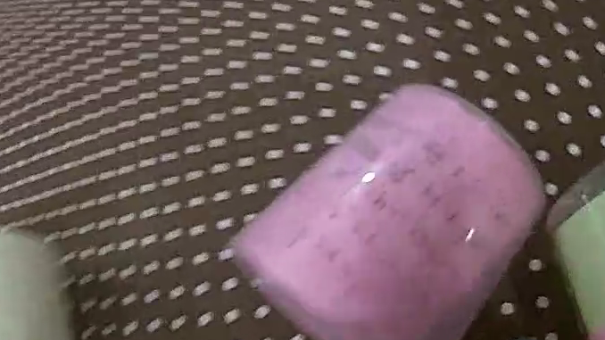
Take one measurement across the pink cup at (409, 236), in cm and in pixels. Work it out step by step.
Real size ≈ 6.6 cm
Edge pixels: (319, 159), (486, 301)
Size in pixels = √((486 − 319)² + (301 − 159)²) = 219 px
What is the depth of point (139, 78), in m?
0.283
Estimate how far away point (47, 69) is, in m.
0.320
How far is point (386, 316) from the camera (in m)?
0.147
